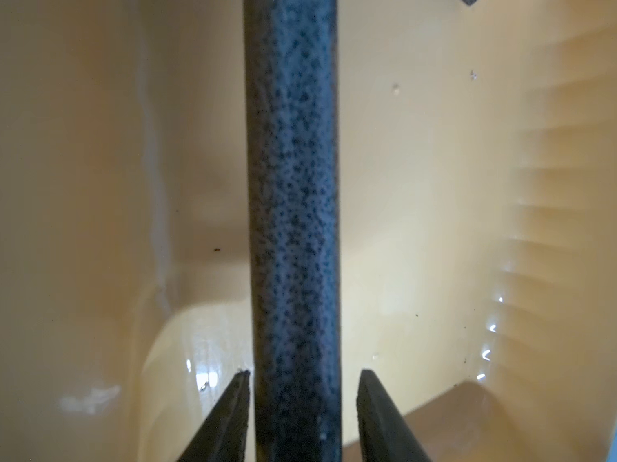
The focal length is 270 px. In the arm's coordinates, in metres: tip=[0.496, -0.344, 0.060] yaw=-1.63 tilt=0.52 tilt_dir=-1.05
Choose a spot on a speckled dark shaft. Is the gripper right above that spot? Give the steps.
Speckled dark shaft: pixel (288, 449)
Where the gripper would land: (300, 393)
Error right in the picture ≈ -0.016 m
Error up in the picture ≈ 0.009 m (measured parallel to the ground, though from here the point appears below the landing spot)
Picture right, in the arm's axes = (cos(yaw), sin(yaw)) = (cos(-1.63), sin(-1.63)) = (-0.059, -0.998)
Picture up, in the arm's axes = (-sin(yaw), cos(yaw)) = (0.998, -0.059)
Move = error right * picture right + error up * picture up = -0.016 * (-0.059, -0.998) + 0.009 * (0.998, -0.059) = (0.010, 0.015) m
Goal = tip + move = (0.496, -0.344) + (0.010, 0.015) = (0.506, -0.329) m
Distance to move = sqrt(0.010^2 + 0.015^2) = 0.018 m
Lined up (within 0.02 m)? 0.018 < 0.02, so yes
